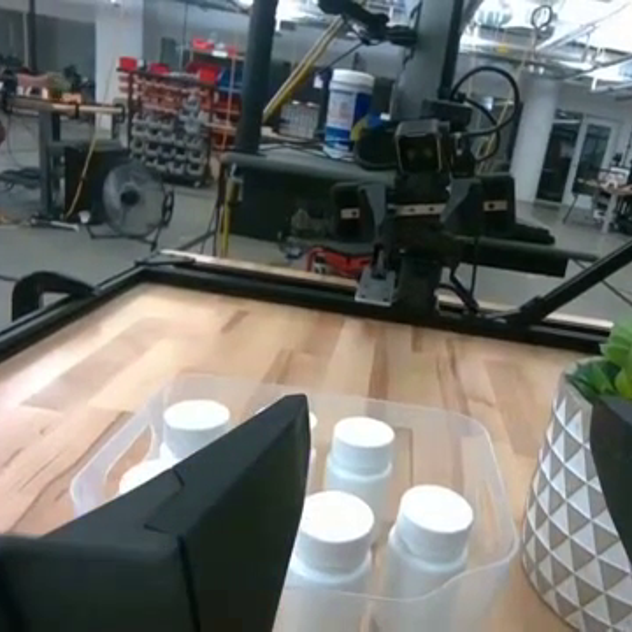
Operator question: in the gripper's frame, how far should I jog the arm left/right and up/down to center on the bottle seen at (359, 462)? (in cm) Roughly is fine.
left: 4cm; down: 14cm
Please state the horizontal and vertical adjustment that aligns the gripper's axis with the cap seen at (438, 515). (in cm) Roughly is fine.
right: 1cm; down: 13cm
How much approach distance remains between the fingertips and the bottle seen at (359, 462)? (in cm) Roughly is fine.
19cm
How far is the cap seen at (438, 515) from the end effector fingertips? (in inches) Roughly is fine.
8in
